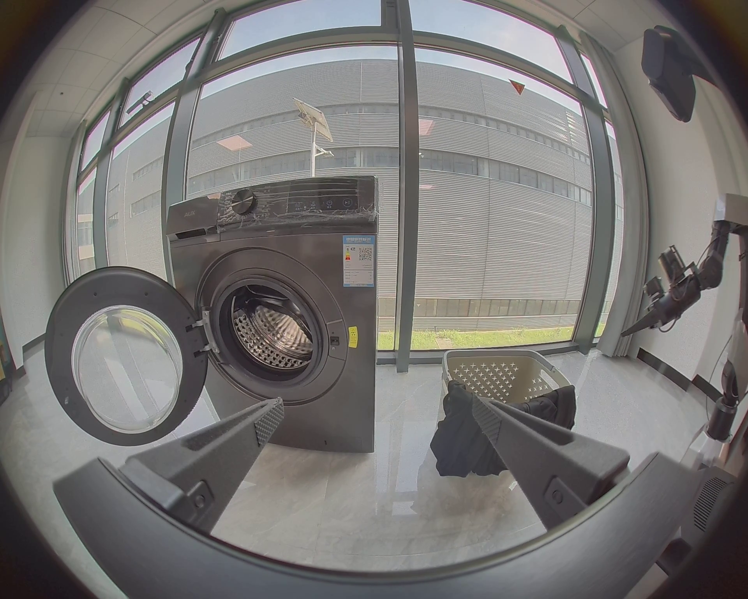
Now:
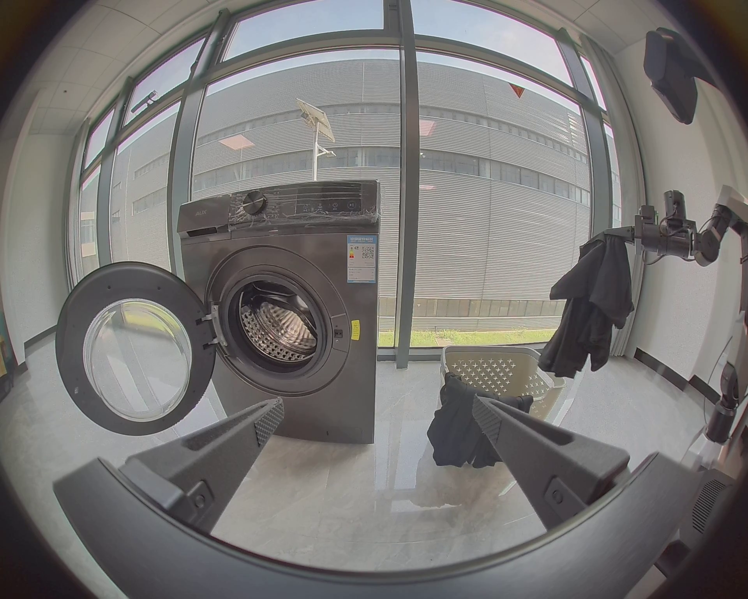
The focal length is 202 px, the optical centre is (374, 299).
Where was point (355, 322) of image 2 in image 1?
[353, 328]
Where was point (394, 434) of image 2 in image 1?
[395, 441]
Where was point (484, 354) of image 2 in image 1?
[486, 358]
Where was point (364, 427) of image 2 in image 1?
[364, 435]
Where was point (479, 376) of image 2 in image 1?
[481, 381]
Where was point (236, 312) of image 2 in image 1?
[228, 318]
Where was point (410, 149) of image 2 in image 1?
[409, 148]
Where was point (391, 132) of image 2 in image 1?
[390, 132]
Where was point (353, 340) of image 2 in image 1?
[350, 348]
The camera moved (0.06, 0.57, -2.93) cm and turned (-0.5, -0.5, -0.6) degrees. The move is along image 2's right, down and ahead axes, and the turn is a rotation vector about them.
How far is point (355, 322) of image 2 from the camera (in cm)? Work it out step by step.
Same point in image 1: (353, 328)
Lens distortion: small
Without the rotation = (353, 328) rotated by (0.5, 0.5, 0.6) degrees = (355, 326)
Parallax in y = 326 - 322 = 4 px, too small to triangulate
Depth by eye ≈ 49.7 cm
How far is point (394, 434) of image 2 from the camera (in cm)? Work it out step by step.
Same point in image 1: (395, 441)
Lens distortion: too large to triangulate
Depth by eye ≈ 69.7 cm
